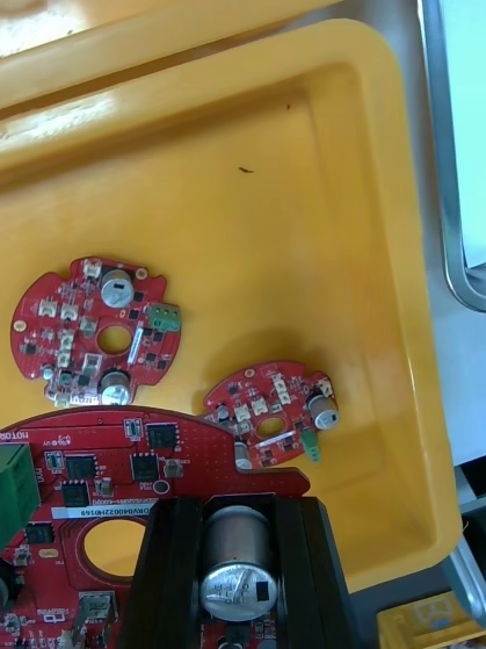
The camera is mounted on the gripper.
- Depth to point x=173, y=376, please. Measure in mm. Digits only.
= 284
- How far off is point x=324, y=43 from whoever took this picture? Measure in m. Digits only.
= 0.162
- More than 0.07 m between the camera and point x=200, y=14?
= yes
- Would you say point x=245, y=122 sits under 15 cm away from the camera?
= no
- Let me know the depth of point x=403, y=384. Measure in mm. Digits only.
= 247
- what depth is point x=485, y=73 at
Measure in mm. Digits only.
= 234
